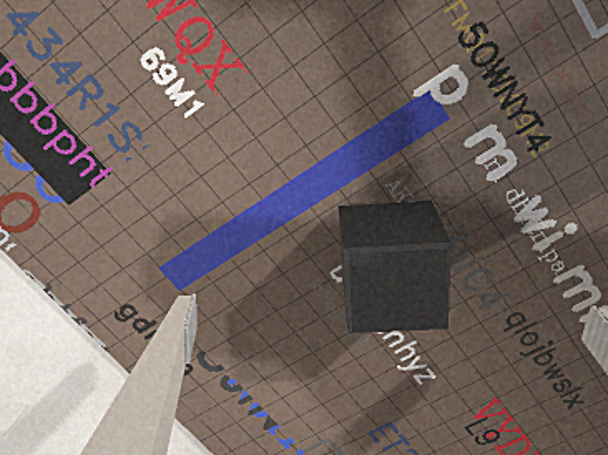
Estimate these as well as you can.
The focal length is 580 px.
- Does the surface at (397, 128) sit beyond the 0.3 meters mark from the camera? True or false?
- False
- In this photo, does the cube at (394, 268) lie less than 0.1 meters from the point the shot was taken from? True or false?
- False
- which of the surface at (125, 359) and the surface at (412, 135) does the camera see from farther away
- The surface at (125, 359)
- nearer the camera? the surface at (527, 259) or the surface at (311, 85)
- The surface at (311, 85)
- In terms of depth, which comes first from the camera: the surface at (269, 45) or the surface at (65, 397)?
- The surface at (269, 45)
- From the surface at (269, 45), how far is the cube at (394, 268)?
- Around 0.068 meters
